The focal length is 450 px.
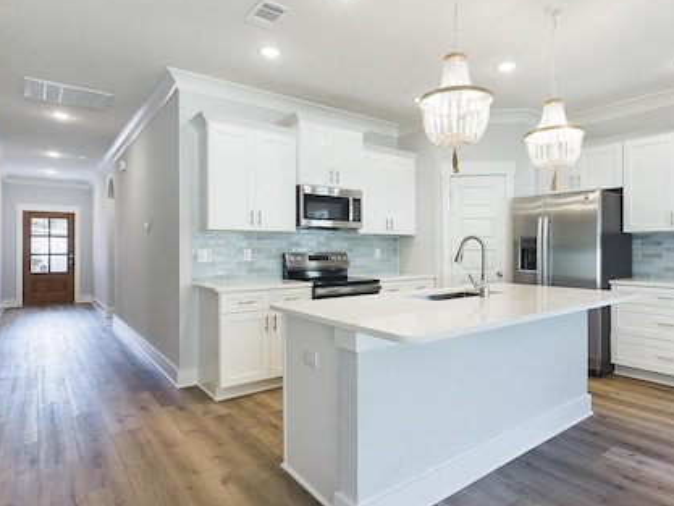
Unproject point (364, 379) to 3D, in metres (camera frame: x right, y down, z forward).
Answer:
(0.13, 0.53, 1.97)

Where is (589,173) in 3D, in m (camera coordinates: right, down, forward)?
(2.65, -0.84, 4.49)

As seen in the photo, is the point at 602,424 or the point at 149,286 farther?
the point at 149,286

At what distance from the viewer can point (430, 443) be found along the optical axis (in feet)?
7.39

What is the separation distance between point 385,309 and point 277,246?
2617 mm

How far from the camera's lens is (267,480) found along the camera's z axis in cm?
250

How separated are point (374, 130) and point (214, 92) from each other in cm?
204

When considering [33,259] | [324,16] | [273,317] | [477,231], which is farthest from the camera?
[33,259]

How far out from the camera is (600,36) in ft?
9.92

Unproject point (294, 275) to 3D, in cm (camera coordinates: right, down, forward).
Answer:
(-40, 21, 462)

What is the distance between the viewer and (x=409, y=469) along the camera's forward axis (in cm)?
217

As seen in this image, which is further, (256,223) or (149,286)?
(149,286)

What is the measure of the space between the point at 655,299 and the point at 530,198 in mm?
1501

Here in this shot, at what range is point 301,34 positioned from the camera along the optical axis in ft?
10.5

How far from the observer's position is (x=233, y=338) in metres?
3.78

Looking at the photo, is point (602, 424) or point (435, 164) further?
point (435, 164)

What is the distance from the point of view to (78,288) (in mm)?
10581

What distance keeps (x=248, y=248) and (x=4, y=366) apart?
2845mm

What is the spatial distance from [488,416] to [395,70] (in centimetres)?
283

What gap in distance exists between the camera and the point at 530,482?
2381 millimetres

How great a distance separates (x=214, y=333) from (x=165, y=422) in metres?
0.74

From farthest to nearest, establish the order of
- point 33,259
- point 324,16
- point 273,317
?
point 33,259
point 273,317
point 324,16

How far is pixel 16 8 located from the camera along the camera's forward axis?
9.73 ft
